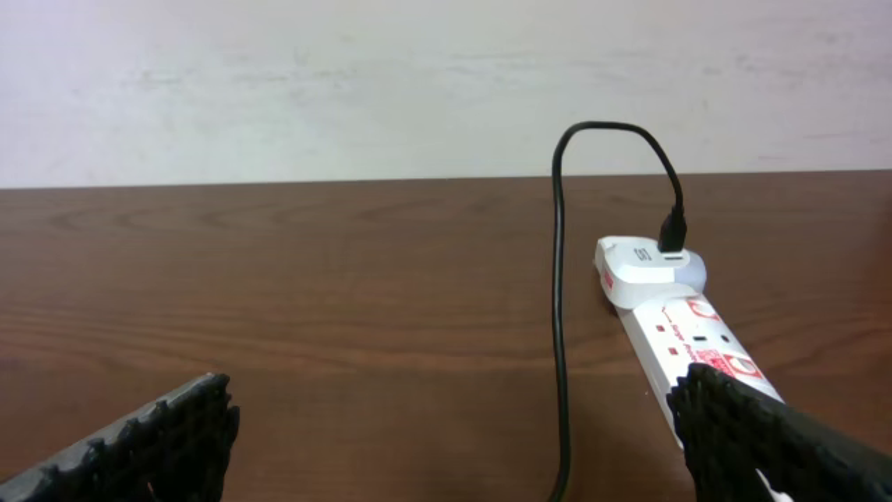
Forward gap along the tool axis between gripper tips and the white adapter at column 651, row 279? 21.3 cm
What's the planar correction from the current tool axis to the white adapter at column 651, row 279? right by 14.8 cm, down by 8.3 cm
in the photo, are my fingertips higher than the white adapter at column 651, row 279 no
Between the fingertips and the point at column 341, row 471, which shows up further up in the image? the fingertips
